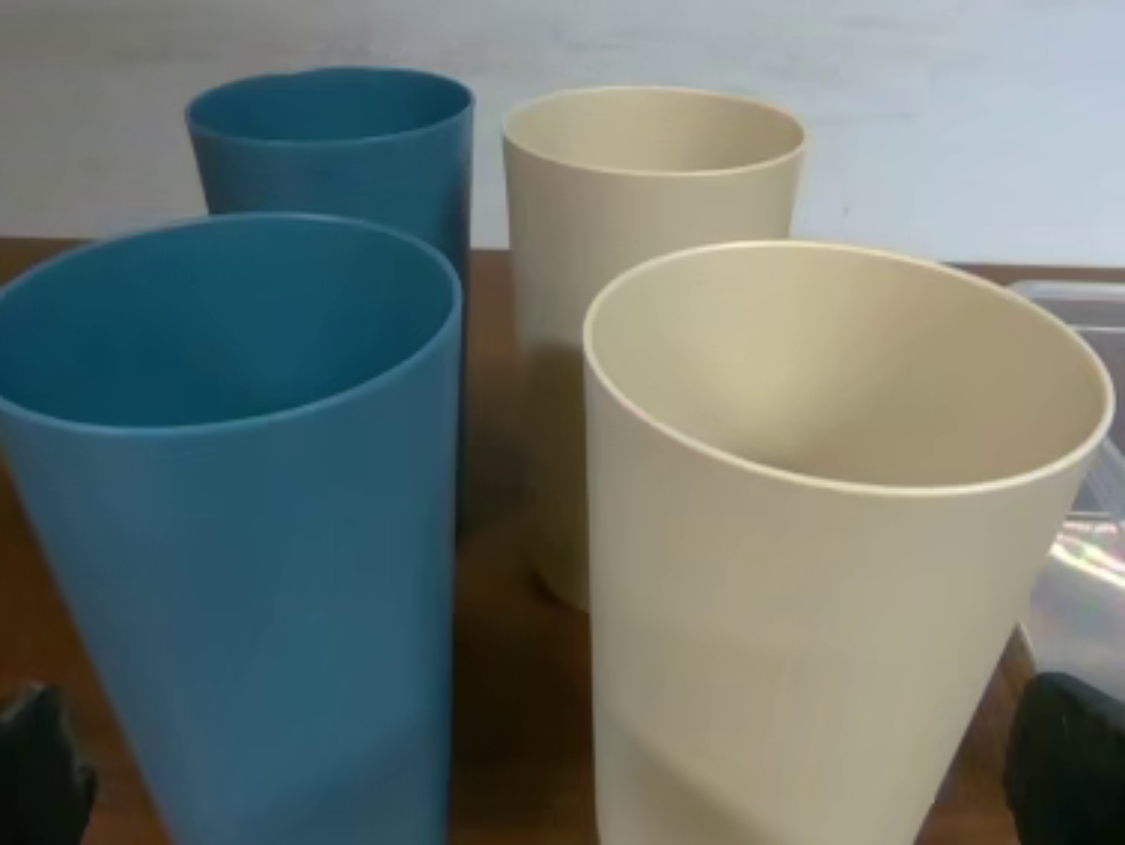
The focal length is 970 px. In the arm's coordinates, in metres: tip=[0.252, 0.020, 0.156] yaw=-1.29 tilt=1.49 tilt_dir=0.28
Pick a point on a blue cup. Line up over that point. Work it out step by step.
Blue cup: pixel (212, 361)
Where the gripper would land: below the picture
Gap right in the picture: about -0.081 m
Gap up in the picture: about 0.136 m
Picture right, in the arm's axes = (cos(yaw), sin(yaw)) = (cos(-1.29), sin(-1.29)) = (0.277, -0.961)
Picture up, in the arm's axes = (-sin(yaw), cos(yaw)) = (0.961, 0.277)
Move = gap right * picture right + gap up * picture up = -0.081 * (0.277, -0.961) + 0.136 * (0.961, 0.277) = (0.108, 0.116) m
New position = tip + move = (0.252, 0.020) + (0.108, 0.116) = (0.360, 0.136) m
Distance to move = sqrt(0.108^2 + 0.116^2) = 0.158 m
Lined up before moving (within 0.02 m)? 0.158 >= 0.02, so no
